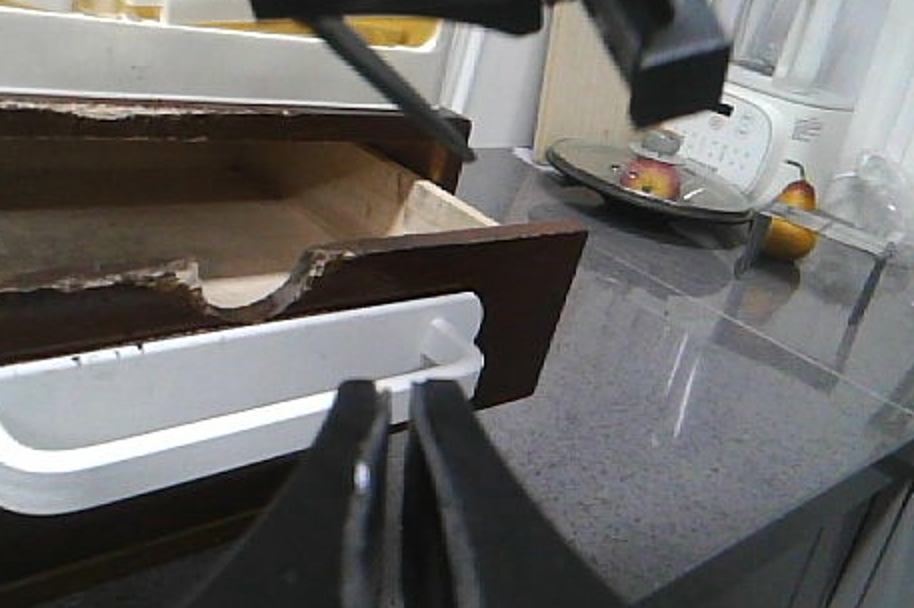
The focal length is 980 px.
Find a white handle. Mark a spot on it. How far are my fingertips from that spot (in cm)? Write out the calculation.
Where the fingertips would meet: at (401, 450), depth ≈ 11.6 cm
White handle: at (247, 391), depth ≈ 30.0 cm
Forward = object depth − fingertip depth = 30.0 − 11.6 = 18.4 cm
Right of the fingertips ≈ -4.8 cm
Down from the fingertips ≈ 3.4 cm
Straight-line distance = √(forward² + right² + down²) = √(18.4² + (-4.8)² + 3.4²) = 19.3 cm
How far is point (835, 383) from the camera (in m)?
0.82
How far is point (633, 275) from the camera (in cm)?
95.8
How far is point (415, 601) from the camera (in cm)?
9.7
